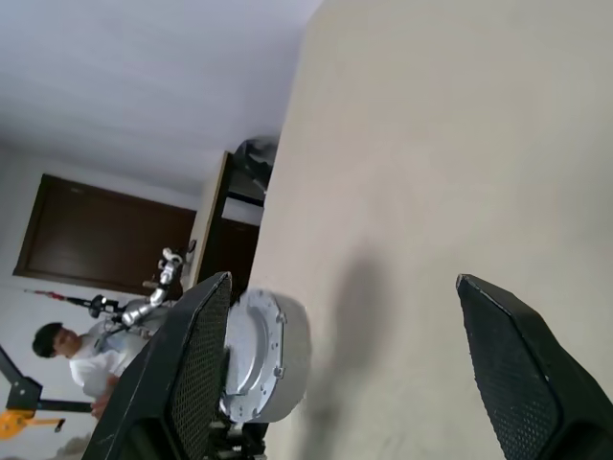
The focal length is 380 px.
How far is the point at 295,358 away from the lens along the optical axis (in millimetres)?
243

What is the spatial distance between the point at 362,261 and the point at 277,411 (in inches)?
5.18

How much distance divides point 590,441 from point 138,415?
7.3 cm

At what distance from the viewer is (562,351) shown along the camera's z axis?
0.071 m

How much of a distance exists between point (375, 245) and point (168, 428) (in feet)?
0.820

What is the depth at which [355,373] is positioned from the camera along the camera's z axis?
277 millimetres

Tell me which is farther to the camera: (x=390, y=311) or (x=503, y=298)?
(x=390, y=311)

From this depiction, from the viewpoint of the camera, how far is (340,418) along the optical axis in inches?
11.11

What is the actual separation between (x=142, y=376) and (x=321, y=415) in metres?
0.279

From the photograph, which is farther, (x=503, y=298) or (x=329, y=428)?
(x=329, y=428)

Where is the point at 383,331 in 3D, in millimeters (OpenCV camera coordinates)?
(56, 69, 260)

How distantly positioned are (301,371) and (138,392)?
0.640ft

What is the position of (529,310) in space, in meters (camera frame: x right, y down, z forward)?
(0.048, 0.017, 0.080)

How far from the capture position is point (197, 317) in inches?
3.09

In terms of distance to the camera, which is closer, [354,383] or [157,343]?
[157,343]

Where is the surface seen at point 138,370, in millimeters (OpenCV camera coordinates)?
(-30, 25, 68)

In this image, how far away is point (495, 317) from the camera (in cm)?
8.3

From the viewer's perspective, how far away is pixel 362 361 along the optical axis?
0.272m

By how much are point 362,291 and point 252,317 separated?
0.299 ft

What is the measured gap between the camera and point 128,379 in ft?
0.222

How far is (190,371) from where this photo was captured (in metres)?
0.071
